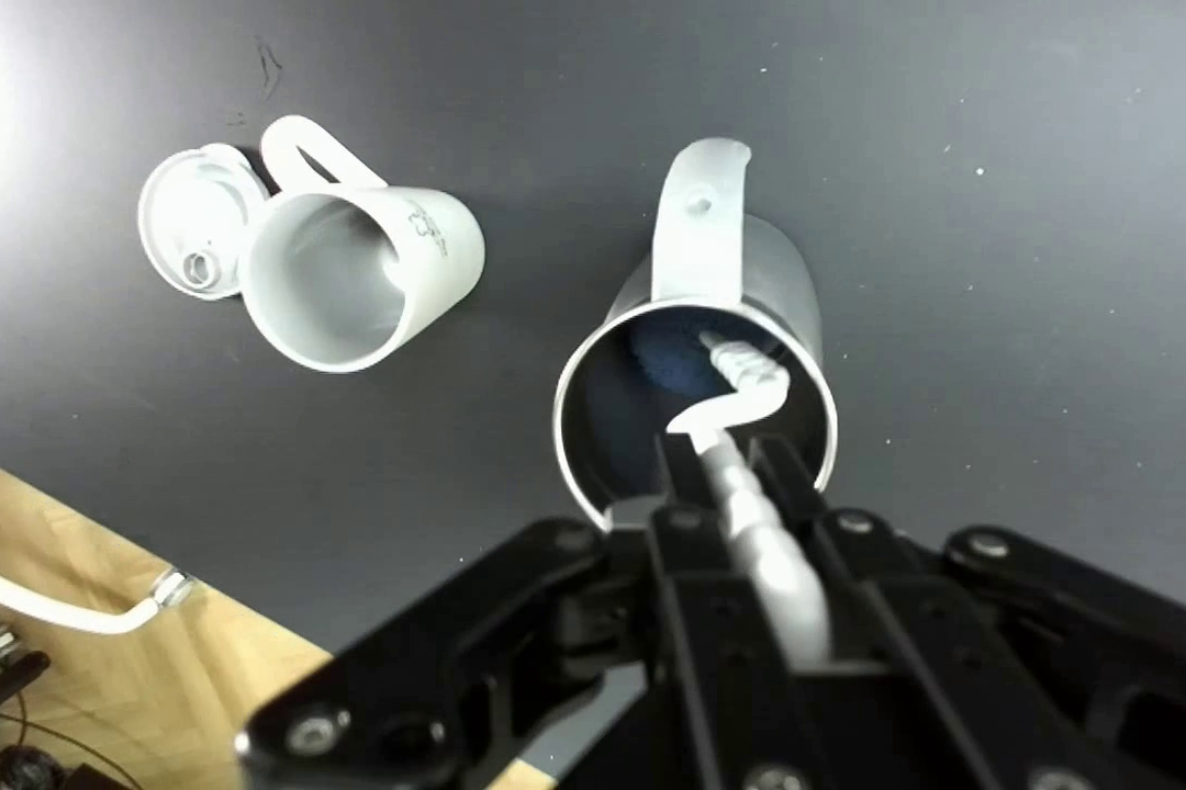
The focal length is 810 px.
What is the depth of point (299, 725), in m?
0.084
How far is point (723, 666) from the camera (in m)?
0.087
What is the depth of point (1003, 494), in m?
0.460
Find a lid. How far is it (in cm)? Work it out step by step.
Position in the image: (203, 199)
Endpoints: (176, 286), (220, 144)
Size in pixels = √((220 − 176)² + (286 − 144)²) = 149 px
True size ≈ 9.2 cm
Depth = focal length × true size / size in pixels = 810 × 9.2 / 149 = 50.0 cm
